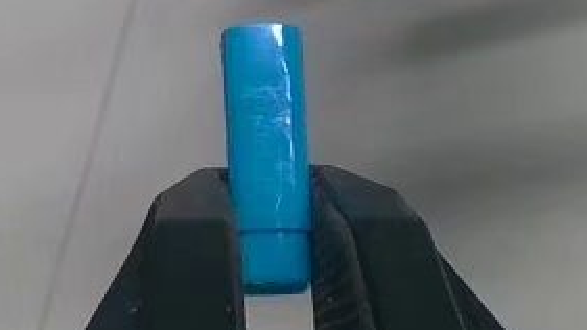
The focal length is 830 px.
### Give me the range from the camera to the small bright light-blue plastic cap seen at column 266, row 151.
9.8 centimetres

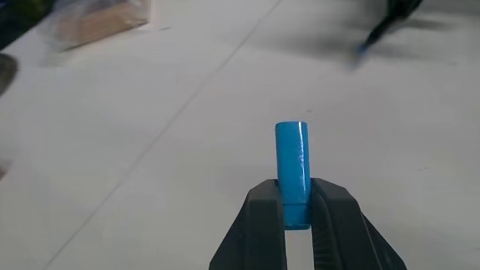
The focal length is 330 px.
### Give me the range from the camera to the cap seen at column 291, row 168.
9.7 centimetres

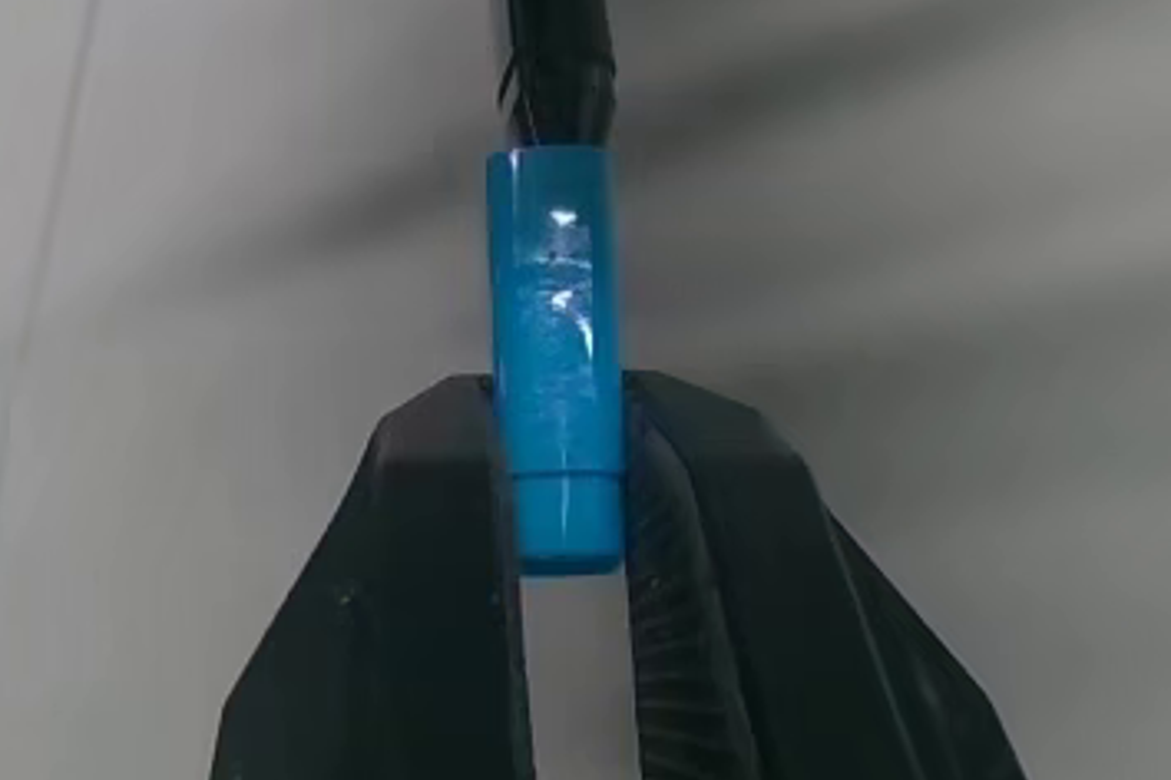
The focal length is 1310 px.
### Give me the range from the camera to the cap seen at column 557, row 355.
9.9 centimetres

